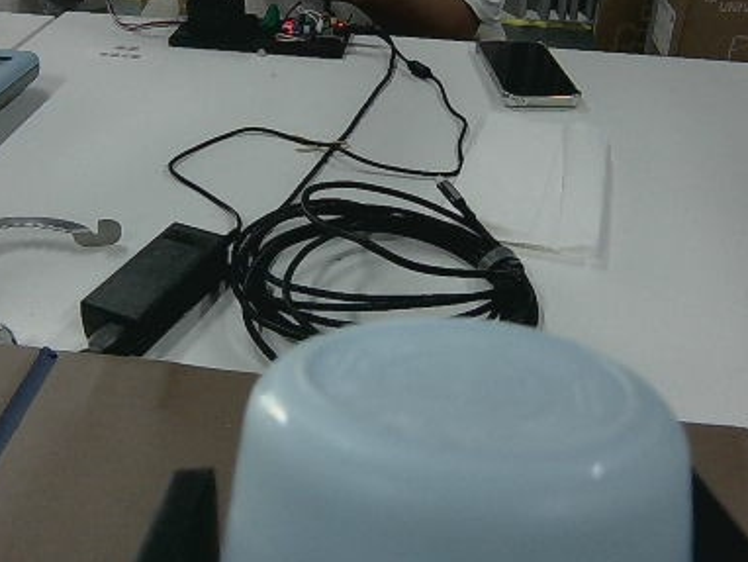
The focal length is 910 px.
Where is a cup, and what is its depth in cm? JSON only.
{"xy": [455, 480], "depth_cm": 10.0}
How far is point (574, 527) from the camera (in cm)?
10.0
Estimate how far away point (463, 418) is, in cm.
11.1
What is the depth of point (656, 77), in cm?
98.8
